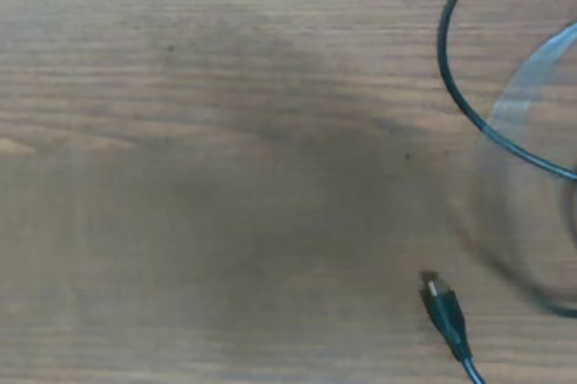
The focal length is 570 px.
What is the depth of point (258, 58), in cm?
42.0
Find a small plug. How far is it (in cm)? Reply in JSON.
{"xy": [437, 293], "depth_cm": 35.7}
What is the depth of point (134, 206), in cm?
39.1
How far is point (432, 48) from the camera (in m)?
0.415
